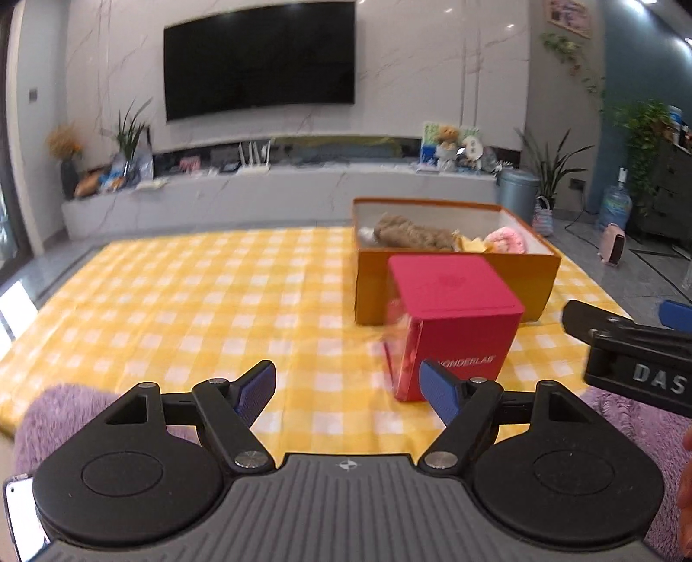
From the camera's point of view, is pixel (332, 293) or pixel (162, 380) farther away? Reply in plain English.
Pixel (332, 293) is farther.
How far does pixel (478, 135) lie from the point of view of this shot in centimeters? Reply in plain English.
Approximately 182.9 cm.
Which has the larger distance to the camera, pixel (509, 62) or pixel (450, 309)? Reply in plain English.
Pixel (509, 62), I'd say.
